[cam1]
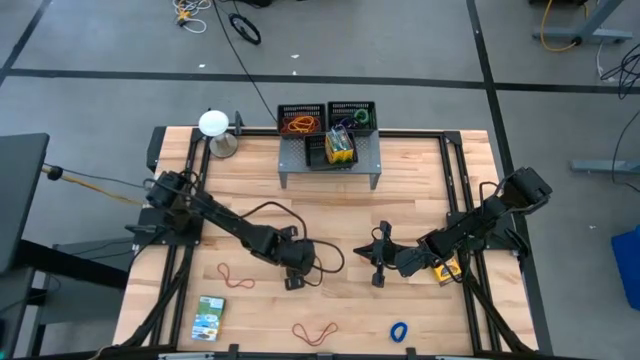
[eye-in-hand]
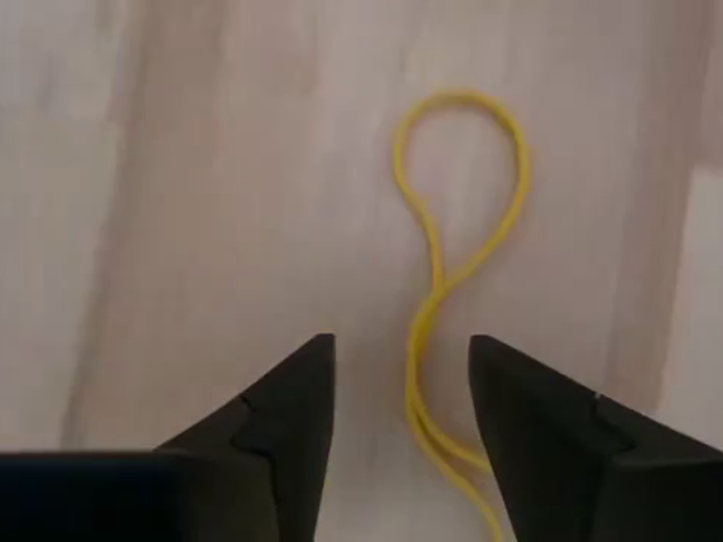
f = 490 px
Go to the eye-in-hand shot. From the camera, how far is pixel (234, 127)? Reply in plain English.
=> Depth: 11.9 centimetres.
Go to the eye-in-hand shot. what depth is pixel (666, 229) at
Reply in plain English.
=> About 11.8 centimetres from the camera.
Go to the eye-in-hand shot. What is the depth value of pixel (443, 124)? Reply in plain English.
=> It's about 11.9 centimetres away.
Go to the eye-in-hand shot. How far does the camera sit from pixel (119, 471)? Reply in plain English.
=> It's about 3.5 centimetres away.
